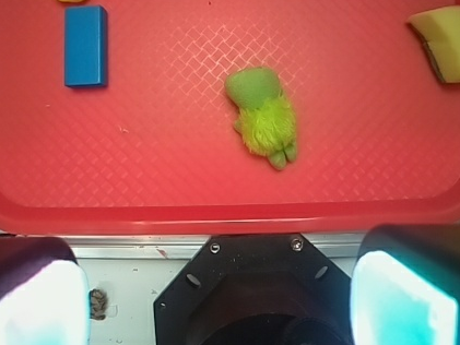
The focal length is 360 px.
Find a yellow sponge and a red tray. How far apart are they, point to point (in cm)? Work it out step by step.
Yellow sponge: pixel (453, 44), depth ≈ 25.1 cm
Red tray: pixel (357, 179), depth ≈ 27.0 cm
Offset in the image plane ≈ 11.9 cm
Depth offset = 27.0 - 25.1 = 1.9 cm
Distance = sqrt(offset in the image plane^2 + depth offset^2) = sqrt(11.9^2 + 1.9^2) = 12.1 cm
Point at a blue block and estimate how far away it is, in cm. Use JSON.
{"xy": [85, 46], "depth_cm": 27.0}
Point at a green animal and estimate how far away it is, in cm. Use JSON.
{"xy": [262, 115], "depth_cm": 25.3}
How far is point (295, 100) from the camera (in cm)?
27.3
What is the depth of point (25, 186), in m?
0.28
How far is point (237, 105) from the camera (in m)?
0.27
